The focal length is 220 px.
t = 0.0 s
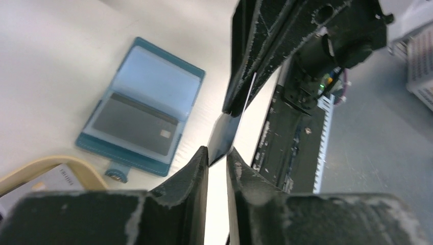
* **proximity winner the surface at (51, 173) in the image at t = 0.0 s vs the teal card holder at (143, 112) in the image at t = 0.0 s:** the surface at (51, 173) in the image at t = 0.0 s
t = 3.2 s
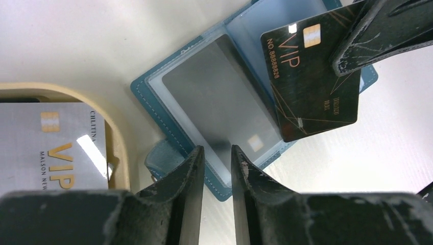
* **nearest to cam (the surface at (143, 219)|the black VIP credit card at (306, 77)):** the surface at (143, 219)
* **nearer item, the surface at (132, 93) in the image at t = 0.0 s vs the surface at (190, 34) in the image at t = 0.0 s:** the surface at (132, 93) in the image at t = 0.0 s
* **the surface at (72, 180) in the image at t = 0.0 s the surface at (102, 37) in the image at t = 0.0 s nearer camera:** the surface at (72, 180) in the image at t = 0.0 s
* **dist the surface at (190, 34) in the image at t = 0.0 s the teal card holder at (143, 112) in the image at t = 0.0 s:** 152 millimeters
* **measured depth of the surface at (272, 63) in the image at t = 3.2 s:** 125 millimeters
